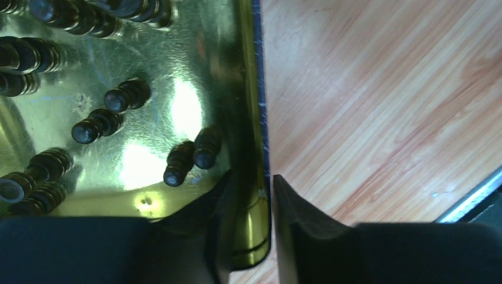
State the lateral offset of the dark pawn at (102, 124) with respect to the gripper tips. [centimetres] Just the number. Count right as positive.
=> -8.0
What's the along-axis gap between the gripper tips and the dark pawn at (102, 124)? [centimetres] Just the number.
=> 1.0
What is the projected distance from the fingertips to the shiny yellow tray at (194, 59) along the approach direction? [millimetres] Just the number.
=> 40
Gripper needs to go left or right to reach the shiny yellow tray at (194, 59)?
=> left
